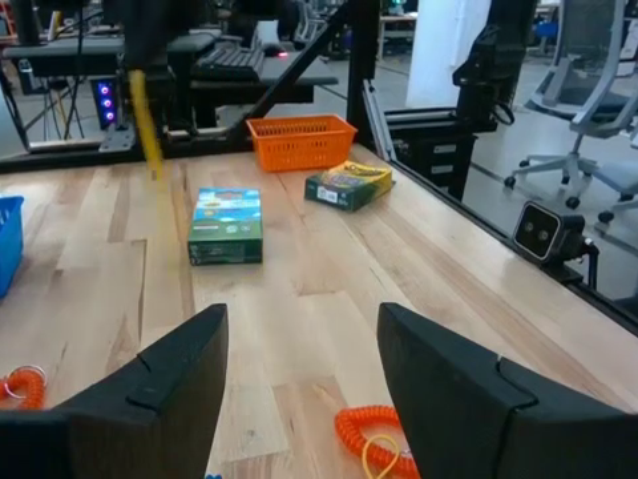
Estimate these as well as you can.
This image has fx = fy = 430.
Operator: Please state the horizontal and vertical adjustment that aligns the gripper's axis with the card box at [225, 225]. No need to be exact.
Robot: Shift 53 millimetres to the left and 77 millimetres down.
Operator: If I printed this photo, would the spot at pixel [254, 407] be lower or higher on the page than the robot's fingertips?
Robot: In the photo, the spot at pixel [254, 407] appears lower than the robot's fingertips.
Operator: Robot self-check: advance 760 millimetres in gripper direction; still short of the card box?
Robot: no
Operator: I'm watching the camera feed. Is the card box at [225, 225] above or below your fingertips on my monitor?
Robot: The card box at [225, 225] appears above the fingertips in the frame.
